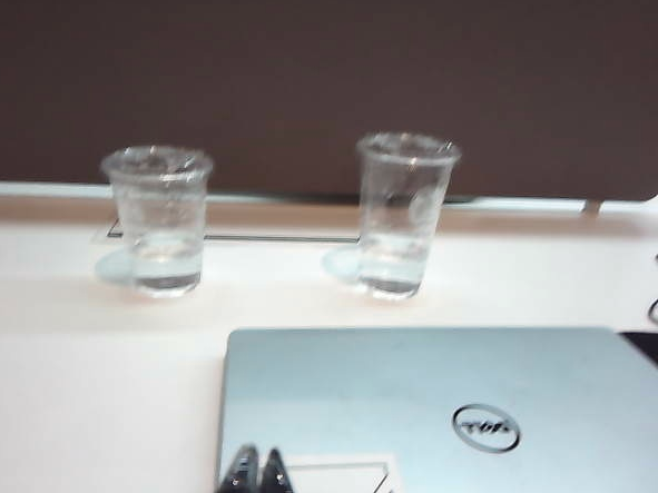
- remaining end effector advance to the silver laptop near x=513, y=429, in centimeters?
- approx. 16 centimeters
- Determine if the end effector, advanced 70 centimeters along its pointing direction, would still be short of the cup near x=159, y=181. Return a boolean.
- false
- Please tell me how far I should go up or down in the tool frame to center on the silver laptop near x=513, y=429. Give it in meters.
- 0.17 meters down
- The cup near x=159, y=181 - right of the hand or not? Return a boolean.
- false
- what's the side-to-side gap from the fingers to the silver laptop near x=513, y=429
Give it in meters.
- 0.13 meters right
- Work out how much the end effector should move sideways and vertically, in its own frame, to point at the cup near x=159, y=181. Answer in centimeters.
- 12 centimeters left, 6 centimeters down
